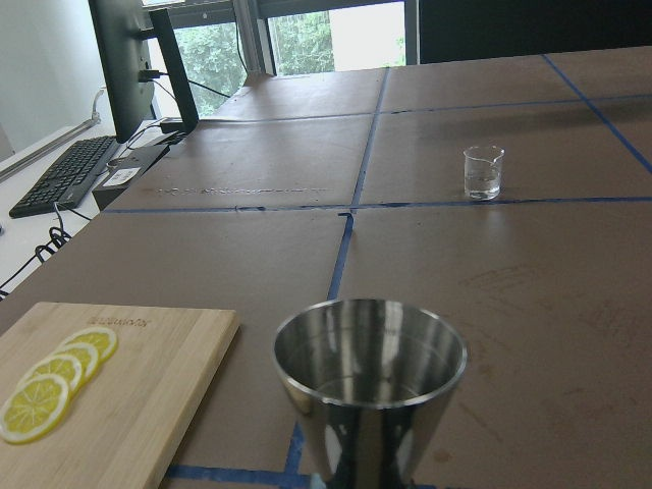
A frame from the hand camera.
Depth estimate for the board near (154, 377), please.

Roughly 40.2 centimetres.

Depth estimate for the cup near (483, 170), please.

Roughly 61.4 centimetres.

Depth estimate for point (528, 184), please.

Roughly 64.7 centimetres.

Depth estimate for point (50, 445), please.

Roughly 35.6 centimetres.

